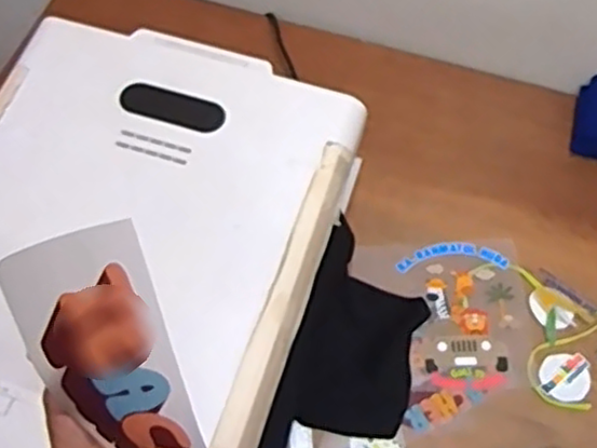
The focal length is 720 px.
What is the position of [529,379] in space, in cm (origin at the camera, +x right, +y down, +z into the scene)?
(27.4, 18.4, 85.6)

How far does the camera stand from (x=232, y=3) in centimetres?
113.0

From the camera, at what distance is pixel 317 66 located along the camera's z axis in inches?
43.37

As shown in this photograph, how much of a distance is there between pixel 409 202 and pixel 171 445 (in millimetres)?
750

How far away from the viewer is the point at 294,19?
1.109 metres

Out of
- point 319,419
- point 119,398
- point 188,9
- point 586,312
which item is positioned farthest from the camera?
point 188,9

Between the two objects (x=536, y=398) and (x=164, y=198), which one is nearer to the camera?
(x=164, y=198)

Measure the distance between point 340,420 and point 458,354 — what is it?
0.167 metres

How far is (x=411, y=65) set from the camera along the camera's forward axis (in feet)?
3.611

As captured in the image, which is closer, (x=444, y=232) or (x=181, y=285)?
(x=181, y=285)

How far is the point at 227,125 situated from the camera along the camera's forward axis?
806 millimetres

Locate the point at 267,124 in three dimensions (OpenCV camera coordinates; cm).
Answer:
(-3.5, -11.0, 80.5)

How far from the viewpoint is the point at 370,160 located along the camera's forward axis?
1002mm

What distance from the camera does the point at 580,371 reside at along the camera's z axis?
86.3cm

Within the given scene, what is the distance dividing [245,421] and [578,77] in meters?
0.715

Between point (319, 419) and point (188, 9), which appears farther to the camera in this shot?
point (188, 9)

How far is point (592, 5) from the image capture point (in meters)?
0.983

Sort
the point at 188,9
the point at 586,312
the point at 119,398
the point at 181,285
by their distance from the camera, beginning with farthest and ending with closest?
the point at 188,9 → the point at 586,312 → the point at 181,285 → the point at 119,398

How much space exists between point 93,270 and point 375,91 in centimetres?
87.3

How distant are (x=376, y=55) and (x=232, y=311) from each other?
0.555m

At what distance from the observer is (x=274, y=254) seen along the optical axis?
2.391 ft

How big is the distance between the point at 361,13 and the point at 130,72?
40.0 cm

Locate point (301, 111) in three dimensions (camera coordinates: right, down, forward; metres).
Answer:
(0.003, -0.125, 0.816)
